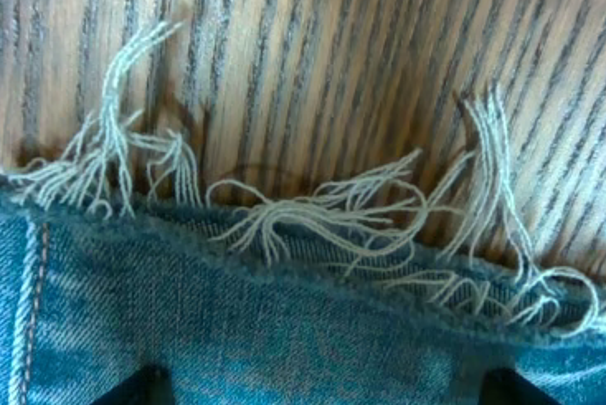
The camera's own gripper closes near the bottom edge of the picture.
How far does the camera sit from the cyan cloth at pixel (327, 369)?
A. 0.093 m
B. 0.030 m
C. 0.053 m

A

how much sideways and how much vertical for the gripper to target the cyan cloth

Right: 0.001 m; up: 0.006 m

